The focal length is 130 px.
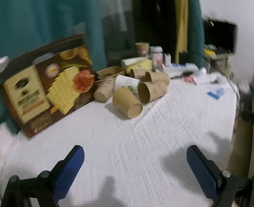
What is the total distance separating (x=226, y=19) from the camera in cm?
117.3

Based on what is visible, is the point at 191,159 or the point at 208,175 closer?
the point at 208,175

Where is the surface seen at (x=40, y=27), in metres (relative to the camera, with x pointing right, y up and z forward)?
(-0.336, 0.296, 0.350)

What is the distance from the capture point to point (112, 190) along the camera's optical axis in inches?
8.11

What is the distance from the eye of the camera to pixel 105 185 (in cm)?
21.6

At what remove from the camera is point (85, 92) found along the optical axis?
0.46 meters

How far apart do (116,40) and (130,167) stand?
1.33 m

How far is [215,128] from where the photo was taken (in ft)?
0.95

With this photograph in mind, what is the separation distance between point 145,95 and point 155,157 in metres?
0.22

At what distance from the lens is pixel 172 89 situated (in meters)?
0.49

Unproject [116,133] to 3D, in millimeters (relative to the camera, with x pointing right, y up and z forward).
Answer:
(-29, -78, 336)

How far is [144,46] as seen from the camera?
0.65 meters

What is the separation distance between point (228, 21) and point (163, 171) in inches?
86.61

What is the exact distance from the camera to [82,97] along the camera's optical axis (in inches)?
18.09

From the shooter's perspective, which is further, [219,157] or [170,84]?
[170,84]

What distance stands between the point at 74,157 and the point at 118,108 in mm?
301

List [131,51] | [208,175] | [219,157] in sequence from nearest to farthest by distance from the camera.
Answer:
[208,175], [219,157], [131,51]

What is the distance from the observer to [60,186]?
0.06m

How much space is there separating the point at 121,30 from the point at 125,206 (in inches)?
56.86

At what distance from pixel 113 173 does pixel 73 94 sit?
0.998ft

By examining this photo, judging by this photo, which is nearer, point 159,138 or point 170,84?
point 159,138

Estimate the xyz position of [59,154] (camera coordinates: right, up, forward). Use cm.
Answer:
(-18.1, -13.2, 28.8)

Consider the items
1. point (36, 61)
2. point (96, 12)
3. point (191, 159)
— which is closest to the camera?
point (191, 159)
